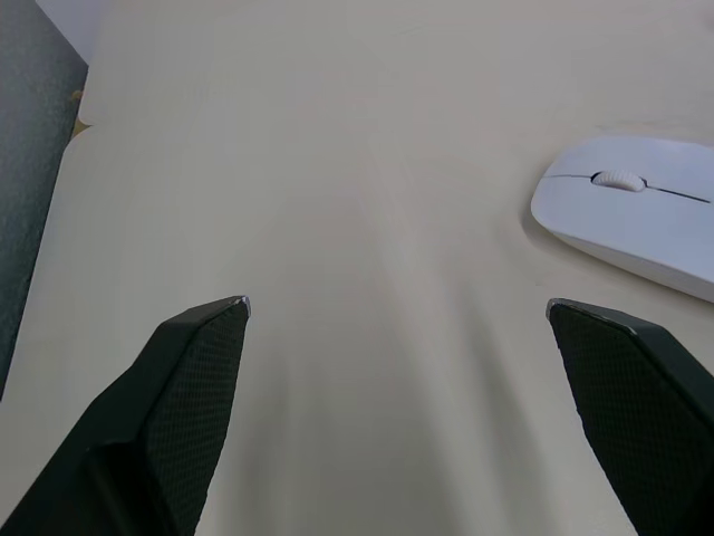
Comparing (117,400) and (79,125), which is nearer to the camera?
(117,400)

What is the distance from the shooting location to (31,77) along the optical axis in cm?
35.3

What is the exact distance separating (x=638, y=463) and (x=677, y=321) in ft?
0.35

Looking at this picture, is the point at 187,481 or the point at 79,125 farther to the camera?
the point at 79,125

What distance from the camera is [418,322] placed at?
0.17 metres

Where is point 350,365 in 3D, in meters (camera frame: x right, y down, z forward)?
(-0.003, 0.038, 0.171)

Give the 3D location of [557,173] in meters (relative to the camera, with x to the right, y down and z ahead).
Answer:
(0.085, -0.040, 0.188)

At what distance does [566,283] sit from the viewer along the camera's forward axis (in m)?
0.17

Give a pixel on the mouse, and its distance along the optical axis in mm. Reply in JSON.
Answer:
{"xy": [637, 213], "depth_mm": 165}

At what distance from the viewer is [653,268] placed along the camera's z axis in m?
0.15

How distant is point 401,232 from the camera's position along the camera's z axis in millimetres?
200

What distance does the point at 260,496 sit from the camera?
0.493 ft

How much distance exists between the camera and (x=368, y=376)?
0.548 ft

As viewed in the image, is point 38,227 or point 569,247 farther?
point 38,227

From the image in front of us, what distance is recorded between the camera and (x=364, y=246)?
20.1cm

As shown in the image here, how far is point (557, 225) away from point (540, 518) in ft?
0.34

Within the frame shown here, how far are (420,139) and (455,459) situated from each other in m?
0.16

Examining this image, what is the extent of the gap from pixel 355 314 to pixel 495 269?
0.06 m
